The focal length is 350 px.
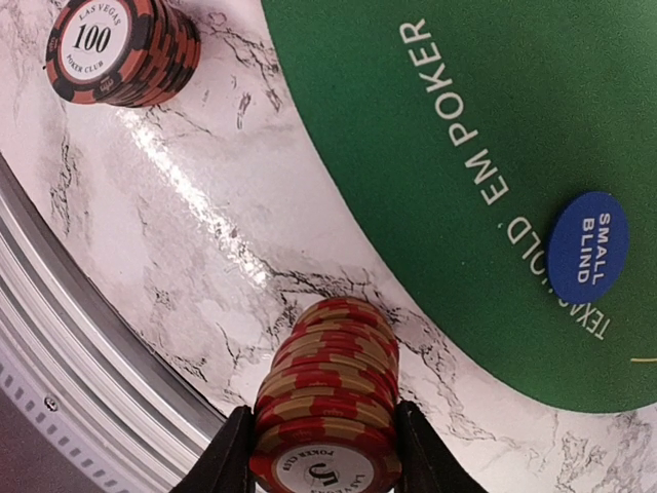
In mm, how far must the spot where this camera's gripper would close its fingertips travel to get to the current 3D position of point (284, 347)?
26

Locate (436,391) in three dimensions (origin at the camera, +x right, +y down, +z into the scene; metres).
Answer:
(0.051, 0.065, 0.140)

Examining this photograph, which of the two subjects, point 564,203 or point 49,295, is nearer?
point 564,203

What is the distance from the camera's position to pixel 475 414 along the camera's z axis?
14.4cm

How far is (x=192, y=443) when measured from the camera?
15.6cm

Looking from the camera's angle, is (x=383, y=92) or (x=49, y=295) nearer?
(x=383, y=92)

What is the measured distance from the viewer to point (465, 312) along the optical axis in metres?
0.128

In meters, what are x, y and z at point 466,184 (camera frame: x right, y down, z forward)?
(0.052, -0.021, 0.117)

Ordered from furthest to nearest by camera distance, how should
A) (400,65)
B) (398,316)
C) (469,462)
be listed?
(469,462)
(398,316)
(400,65)

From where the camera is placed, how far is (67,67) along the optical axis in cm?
7.7

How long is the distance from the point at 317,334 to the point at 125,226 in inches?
3.43

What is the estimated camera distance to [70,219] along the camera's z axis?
126 millimetres

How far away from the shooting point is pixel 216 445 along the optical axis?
0.233 ft

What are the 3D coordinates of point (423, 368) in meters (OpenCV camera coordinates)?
(0.043, 0.052, 0.137)

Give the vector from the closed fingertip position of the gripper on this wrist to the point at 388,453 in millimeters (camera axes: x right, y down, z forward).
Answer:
(15, -1, -19)

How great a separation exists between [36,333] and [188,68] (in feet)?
0.518

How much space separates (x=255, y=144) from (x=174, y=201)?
0.123 ft

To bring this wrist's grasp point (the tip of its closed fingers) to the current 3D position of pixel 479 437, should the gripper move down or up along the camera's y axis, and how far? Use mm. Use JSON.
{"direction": "down", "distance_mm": 45}

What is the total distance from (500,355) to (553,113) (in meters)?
0.101

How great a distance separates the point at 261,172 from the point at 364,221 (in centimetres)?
4.0

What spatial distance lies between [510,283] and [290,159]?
96 mm

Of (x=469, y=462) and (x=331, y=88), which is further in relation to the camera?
(x=469, y=462)

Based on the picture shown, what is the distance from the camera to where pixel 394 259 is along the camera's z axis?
0.124 metres

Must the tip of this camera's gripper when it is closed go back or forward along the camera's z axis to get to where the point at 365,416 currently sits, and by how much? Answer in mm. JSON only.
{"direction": "back", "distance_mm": 17}

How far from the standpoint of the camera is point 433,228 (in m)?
0.121

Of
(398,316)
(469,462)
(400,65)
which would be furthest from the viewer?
(469,462)

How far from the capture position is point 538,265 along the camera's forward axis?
0.123 metres
